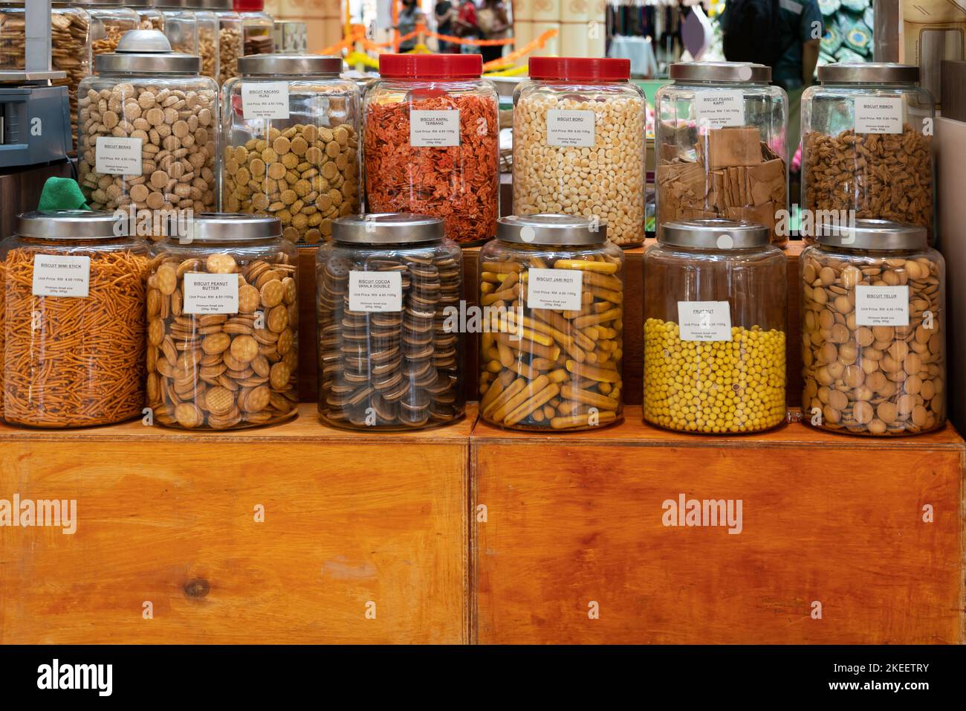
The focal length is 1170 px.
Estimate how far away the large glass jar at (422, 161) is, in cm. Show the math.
Endpoints: (461, 54), (461, 245)
True size ≈ 29.7 cm
Size in pixels = 245 - 54 = 191 px
Distance from the camera = focal length * true size / size in pixels = 1170 * 29.7 / 191 = 181.9 cm
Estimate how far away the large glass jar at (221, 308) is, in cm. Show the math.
Endpoints: (221, 213), (221, 429)
True size ≈ 30.8 cm
Size in pixels = 429 - 213 = 216 px
Distance from the camera = focal length * true size / size in pixels = 1170 * 30.8 / 216 = 166.8 cm
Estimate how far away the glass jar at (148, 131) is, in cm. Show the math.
Endpoints: (147, 29), (148, 212)
True size ≈ 28.7 cm
Size in pixels = sqrt((148 - 147)^2 + (212 - 29)^2) = 183 px
Distance from the camera = focal length * true size / size in pixels = 1170 * 28.7 / 183 = 183.5 cm
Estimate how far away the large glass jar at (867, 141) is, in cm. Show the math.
Endpoints: (867, 62), (867, 218)
True size ≈ 24.5 cm
Size in pixels = 218 - 62 = 156 px
Distance from the camera = focal length * true size / size in pixels = 1170 * 24.5 / 156 = 183.8 cm
